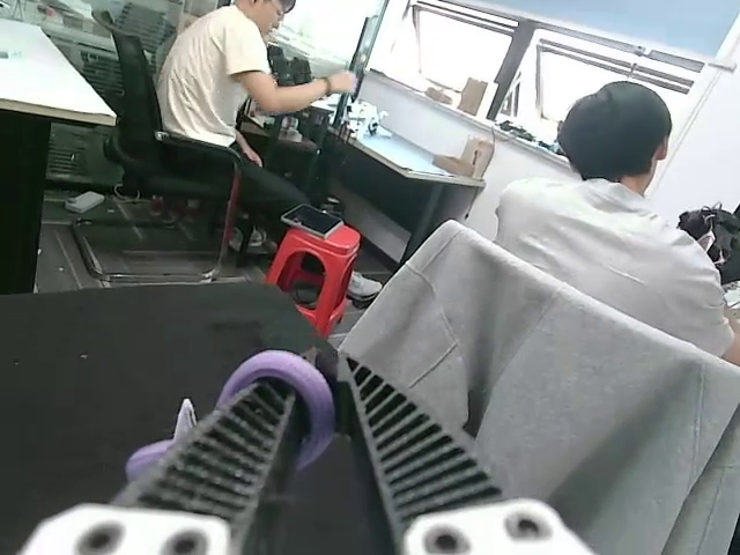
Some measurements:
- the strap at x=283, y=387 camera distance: 11.8 cm
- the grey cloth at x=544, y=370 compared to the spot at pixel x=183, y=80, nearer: the grey cloth at x=544, y=370
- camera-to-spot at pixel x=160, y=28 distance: 251.7 cm
